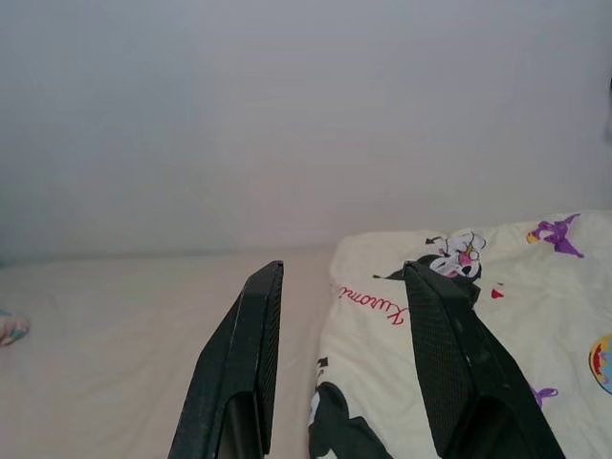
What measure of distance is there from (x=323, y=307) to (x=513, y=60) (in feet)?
2.137

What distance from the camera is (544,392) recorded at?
0.512m

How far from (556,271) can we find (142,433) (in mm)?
765

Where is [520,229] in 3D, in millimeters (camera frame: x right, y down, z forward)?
(458, 9, 824)

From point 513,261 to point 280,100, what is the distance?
0.597 meters

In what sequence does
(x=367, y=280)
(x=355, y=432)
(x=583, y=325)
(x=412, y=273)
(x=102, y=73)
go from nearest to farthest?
(x=412, y=273)
(x=355, y=432)
(x=583, y=325)
(x=367, y=280)
(x=102, y=73)

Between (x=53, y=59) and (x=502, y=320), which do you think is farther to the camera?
(x=53, y=59)

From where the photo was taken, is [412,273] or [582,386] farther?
[582,386]

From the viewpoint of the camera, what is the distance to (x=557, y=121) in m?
0.834

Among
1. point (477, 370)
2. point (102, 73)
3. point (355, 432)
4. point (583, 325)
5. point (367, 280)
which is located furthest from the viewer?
point (102, 73)

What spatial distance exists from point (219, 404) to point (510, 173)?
0.960 m

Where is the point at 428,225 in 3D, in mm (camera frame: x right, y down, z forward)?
(306, 1, 963)

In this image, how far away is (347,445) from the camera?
483 mm

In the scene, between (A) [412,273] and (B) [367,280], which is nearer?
(A) [412,273]

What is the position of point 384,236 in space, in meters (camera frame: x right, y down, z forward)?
(0.184, 0.027, 0.899)

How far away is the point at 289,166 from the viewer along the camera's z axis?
954mm

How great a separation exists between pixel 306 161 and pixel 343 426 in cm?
60.3

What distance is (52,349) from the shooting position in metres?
0.844

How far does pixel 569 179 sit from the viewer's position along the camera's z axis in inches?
34.22

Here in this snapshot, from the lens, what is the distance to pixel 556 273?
2.318 ft

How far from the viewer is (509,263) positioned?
74.8 centimetres

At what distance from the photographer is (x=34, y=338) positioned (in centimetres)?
88.5

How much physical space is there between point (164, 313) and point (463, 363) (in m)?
0.902
